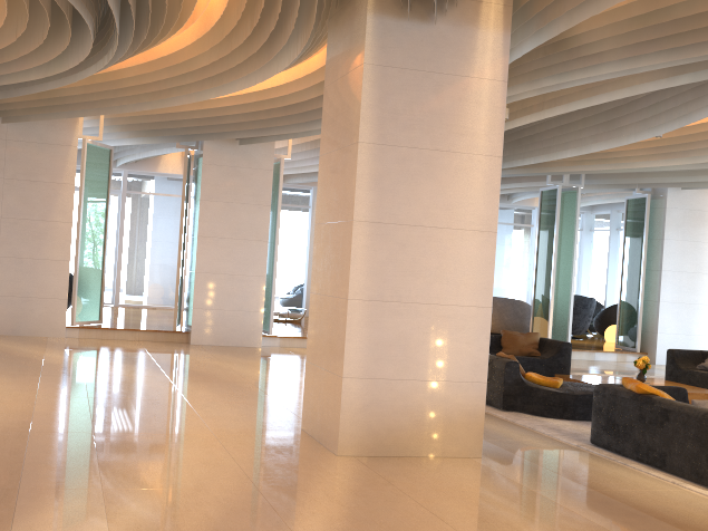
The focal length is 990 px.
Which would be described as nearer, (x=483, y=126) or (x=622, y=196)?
(x=483, y=126)

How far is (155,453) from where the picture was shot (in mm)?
7465

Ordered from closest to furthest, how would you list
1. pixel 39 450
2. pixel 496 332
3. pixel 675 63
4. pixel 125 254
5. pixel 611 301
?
pixel 39 450 → pixel 675 63 → pixel 496 332 → pixel 125 254 → pixel 611 301

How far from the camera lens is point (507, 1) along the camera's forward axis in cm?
820

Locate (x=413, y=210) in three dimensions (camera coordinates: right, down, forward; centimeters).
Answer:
(48, -45, 800)

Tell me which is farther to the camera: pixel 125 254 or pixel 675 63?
pixel 125 254

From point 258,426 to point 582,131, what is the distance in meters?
7.94

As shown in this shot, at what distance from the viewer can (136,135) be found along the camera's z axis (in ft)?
58.5

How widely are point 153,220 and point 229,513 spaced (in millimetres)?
19211

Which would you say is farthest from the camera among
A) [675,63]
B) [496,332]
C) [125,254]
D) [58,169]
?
[125,254]

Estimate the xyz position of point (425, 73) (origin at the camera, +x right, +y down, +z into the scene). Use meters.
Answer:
(0.58, -1.55, 8.00)

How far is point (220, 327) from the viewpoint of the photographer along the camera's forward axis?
1718 centimetres

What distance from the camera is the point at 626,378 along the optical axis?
897cm

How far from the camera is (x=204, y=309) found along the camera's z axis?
17.1m

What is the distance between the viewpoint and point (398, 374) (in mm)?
7983

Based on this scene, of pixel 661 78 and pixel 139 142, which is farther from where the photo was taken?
pixel 139 142

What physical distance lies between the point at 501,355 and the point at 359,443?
4017 millimetres

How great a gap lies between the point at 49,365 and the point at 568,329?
10574 mm

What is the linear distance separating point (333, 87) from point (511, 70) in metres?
2.77

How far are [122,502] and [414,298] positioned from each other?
9.95ft

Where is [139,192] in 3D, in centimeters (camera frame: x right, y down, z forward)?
(-524, -179, 2422)

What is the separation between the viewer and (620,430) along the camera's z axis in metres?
8.65

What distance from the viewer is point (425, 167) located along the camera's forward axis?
802 cm
